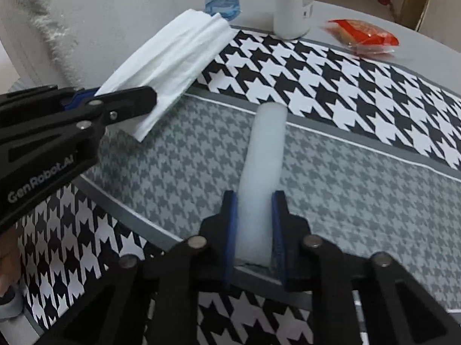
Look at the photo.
**Question:** If the gripper fingers can only open to 10 mm, is the white foam cylinder narrow enough to fit between them? Yes or no?
**Answer:** no

**Question:** Which way along the image's horizontal axis does the cloth seen at <403, 183> need to go to meet the white foam cylinder? Reply with left or right.
**Answer:** left

